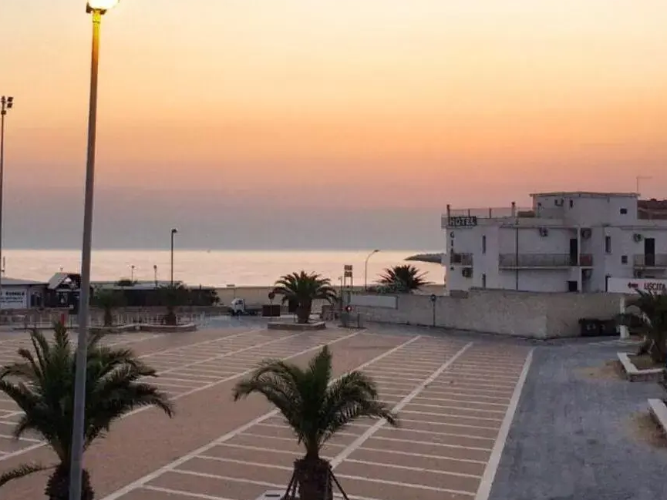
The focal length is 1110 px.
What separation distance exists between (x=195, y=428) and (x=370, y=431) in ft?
16.2

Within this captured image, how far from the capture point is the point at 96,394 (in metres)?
19.0

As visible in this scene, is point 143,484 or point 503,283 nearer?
point 143,484

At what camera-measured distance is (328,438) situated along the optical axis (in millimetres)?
28909

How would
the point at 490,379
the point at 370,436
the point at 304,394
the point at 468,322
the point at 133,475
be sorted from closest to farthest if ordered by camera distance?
the point at 304,394 < the point at 133,475 < the point at 370,436 < the point at 490,379 < the point at 468,322

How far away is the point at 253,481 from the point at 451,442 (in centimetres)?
696

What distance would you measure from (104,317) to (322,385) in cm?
4605

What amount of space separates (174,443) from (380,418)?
238 inches

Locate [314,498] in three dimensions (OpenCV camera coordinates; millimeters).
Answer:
(-355, 4479, 20355)

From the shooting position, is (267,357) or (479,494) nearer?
(479,494)

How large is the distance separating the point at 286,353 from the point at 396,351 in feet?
17.7

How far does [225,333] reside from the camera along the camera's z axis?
2620 inches

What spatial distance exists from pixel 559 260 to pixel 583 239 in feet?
7.50

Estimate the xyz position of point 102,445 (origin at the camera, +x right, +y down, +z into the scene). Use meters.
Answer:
(-5.99, 5.07, 28.90)

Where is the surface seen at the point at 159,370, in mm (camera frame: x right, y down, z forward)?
(-7260, 4986, 46222)

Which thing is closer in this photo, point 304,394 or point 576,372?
point 304,394

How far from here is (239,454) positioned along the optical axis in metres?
27.7

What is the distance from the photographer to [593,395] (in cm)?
3882

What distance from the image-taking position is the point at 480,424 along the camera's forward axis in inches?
1275

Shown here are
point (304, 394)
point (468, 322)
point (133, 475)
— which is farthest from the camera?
point (468, 322)

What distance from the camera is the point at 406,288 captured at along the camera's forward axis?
7971 centimetres

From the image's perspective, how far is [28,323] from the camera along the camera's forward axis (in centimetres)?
6860

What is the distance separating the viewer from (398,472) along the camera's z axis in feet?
83.2
